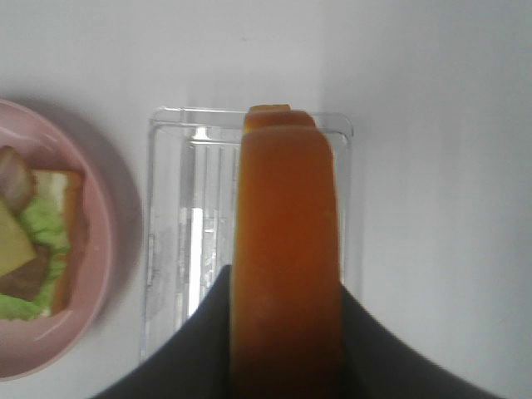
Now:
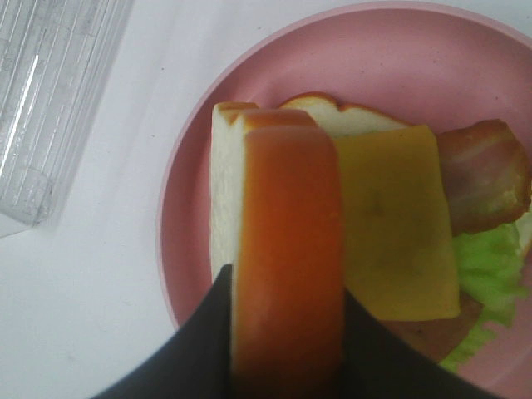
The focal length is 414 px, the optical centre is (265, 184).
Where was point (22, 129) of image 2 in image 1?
out of view
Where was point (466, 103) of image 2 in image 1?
[26, 139]
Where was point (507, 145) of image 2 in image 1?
[14, 159]
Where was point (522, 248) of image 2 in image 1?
[60, 209]
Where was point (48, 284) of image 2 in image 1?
out of view
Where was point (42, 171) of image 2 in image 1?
out of view
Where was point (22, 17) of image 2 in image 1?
out of view
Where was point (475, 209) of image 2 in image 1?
[13, 198]
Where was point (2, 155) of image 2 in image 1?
out of view
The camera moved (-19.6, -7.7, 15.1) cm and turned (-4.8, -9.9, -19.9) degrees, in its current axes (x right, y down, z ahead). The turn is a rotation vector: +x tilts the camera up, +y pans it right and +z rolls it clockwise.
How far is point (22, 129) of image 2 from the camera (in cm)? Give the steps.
In image 1: out of view, so can't triangulate
Depth by eye: about 26.8 cm
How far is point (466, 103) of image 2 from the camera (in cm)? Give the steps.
In image 1: (26, 139)
Lens distortion: small
With the camera's turn undone = (26, 139) rotated by (4.8, 9.9, 19.9) degrees = (141, 46)
Shift in x = 141 - 466 = -325 px
Pixels from centre = 141 - 265 = -124 px
Depth = (focal length * move right - pixels from centre * move ahead) / shift = (414 * (-19.6) - (-124) * 15.1) / (-325) = (-8114.4 - (-1872.4)) / (-325) = -6242 / (-325) = 19.2 cm
